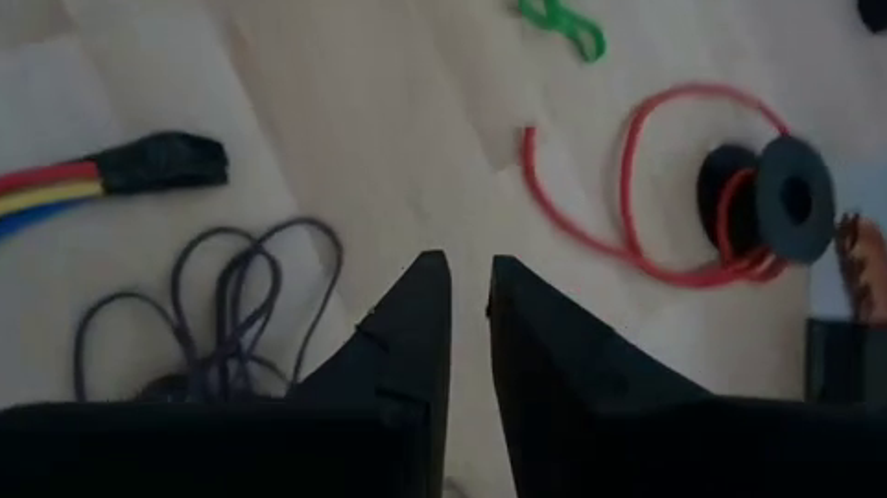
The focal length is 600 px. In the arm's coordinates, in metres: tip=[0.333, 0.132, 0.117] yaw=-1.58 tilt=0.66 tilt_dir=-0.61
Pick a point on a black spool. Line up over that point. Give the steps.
Black spool: at (782, 203)
Where the gripper would land: (302, 278)
Offset right in the image ~ 0.236 m
Offset up in the image ~ 0.038 m
Image right, in the arm's axes = (cos(yaw), sin(yaw)) = (cos(-1.58), sin(-1.58)) = (-0.009, -1.000)
Image up, in the arm's axes = (-sin(yaw), cos(yaw)) = (1.000, -0.009)
Move = offset right * image right + offset up * image up = 0.236 * (-0.009, -1.000) + 0.038 * (1.000, -0.009) = (0.036, -0.236) m
New position = tip + move = (0.333, 0.132) + (0.036, -0.236) = (0.369, -0.104) m
Length of the move = sqrt(0.036**2 + (-0.236)**2) = 0.239 m
Lined up to begin with (within 0.02 m)? 0.239 >= 0.02, so no
